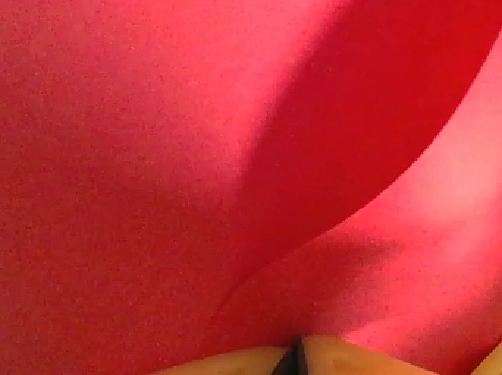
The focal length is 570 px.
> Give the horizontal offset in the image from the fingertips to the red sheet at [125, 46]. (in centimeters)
left by 1.6 cm
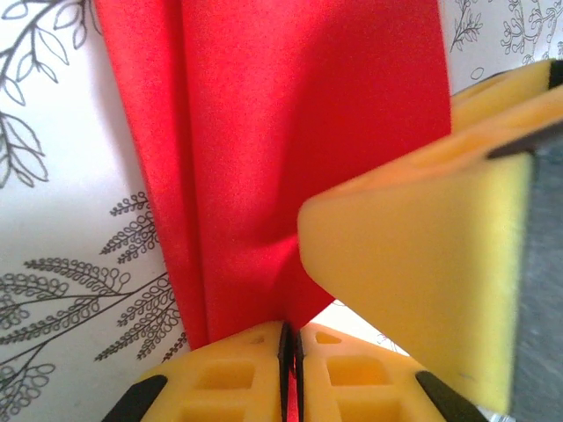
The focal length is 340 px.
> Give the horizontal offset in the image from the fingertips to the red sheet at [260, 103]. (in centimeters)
left by 0.7 cm
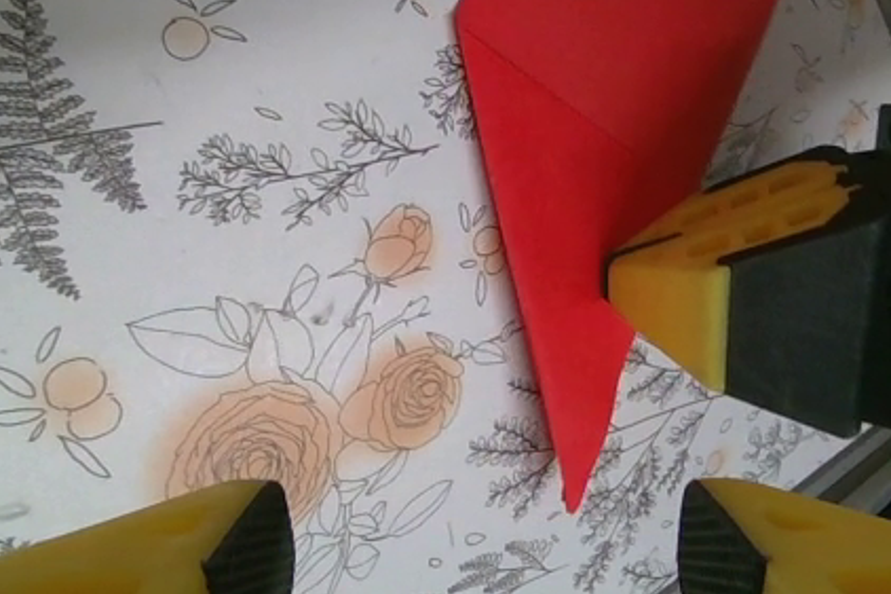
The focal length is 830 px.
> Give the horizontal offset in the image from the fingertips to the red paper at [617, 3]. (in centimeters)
right by 3.5 cm
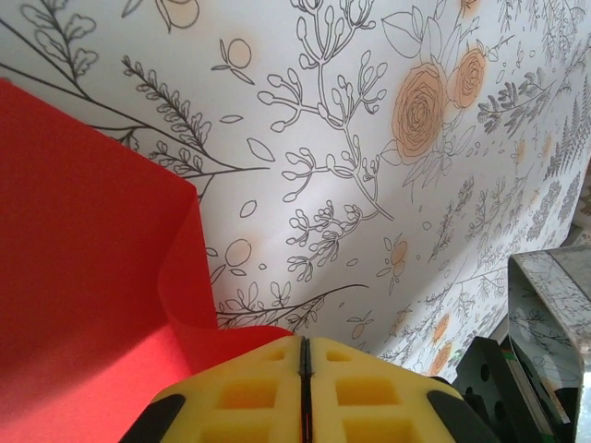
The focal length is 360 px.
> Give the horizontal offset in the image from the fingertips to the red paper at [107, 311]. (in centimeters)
left by 4.7 cm
